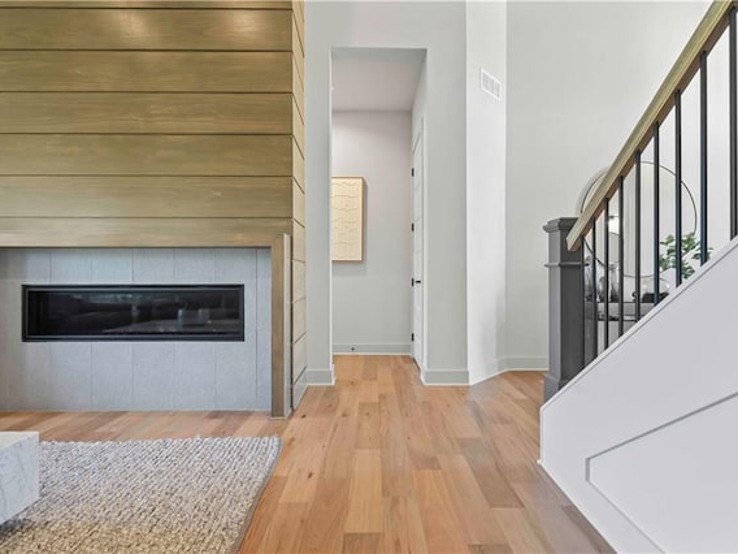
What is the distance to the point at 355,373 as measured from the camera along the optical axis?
4425 millimetres

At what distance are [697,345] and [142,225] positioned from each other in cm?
306

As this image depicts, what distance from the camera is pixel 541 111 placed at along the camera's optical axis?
15.1 feet

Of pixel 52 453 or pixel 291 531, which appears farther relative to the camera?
pixel 52 453

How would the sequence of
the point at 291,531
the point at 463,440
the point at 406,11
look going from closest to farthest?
the point at 291,531 → the point at 463,440 → the point at 406,11

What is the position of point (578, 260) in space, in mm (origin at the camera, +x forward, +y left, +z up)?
(2816, -1177, 91)

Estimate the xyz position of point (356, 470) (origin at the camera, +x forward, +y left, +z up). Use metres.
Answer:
(2.25, 0.05, -0.86)

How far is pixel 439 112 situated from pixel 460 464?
2.74 meters

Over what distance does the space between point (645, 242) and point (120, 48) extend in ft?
14.4

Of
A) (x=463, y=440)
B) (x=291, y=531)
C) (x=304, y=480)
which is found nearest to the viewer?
(x=291, y=531)

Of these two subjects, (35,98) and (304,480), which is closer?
(304,480)

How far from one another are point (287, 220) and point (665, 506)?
2.55 metres

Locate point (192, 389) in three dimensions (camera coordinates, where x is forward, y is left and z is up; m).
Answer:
(3.28, 1.13, -0.72)

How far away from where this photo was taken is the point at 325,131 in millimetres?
3947

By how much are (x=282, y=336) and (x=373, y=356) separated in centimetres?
232

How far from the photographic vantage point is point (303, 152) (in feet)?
12.7

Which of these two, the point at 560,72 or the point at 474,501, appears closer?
the point at 474,501

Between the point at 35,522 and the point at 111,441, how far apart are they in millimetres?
874

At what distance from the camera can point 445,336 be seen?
397 centimetres

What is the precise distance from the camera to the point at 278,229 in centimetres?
327

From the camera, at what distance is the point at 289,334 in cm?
326

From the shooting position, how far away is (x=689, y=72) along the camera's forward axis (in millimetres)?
1421

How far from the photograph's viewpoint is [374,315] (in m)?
5.45
